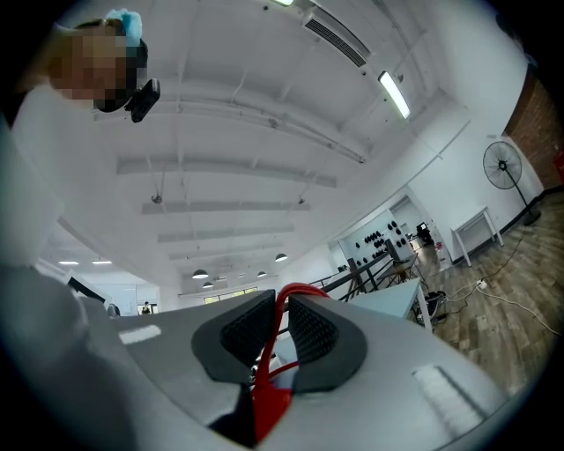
The spot at pixel (x=190, y=118) is how far from the camera?

1.49 metres

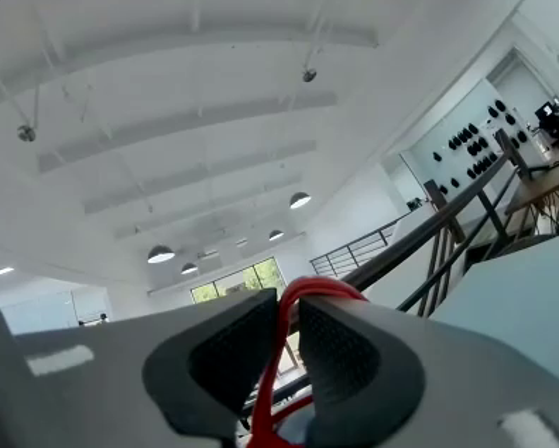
The spot at pixel (x=202, y=47) is how far from the camera?

1.94 metres

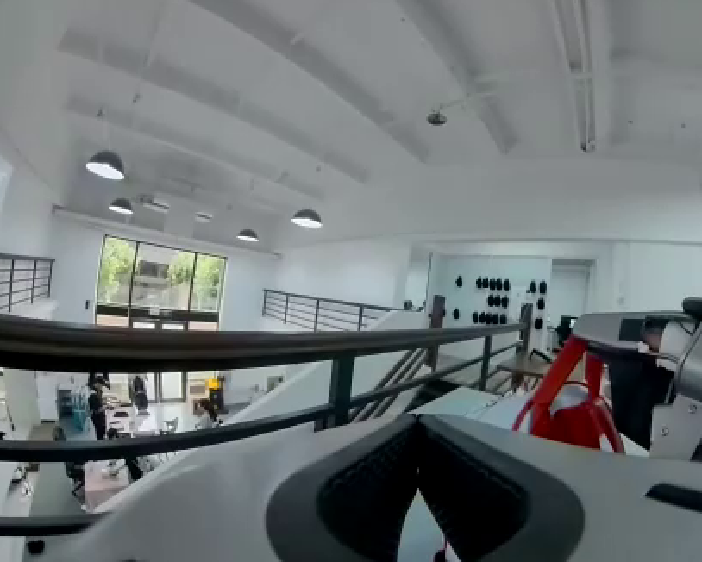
The spot at pixel (x=330, y=206) is how far from the camera?

6.14 metres

